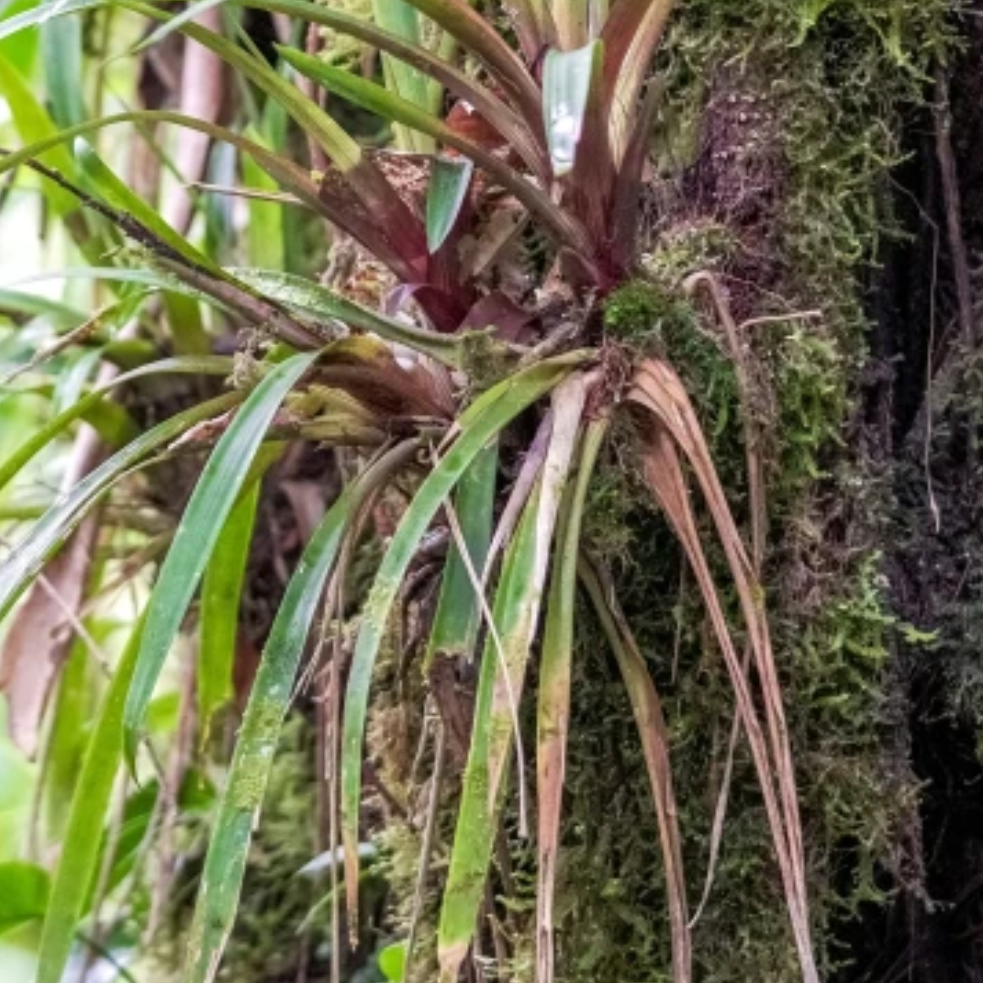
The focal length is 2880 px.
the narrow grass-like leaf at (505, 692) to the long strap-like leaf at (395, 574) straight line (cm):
7
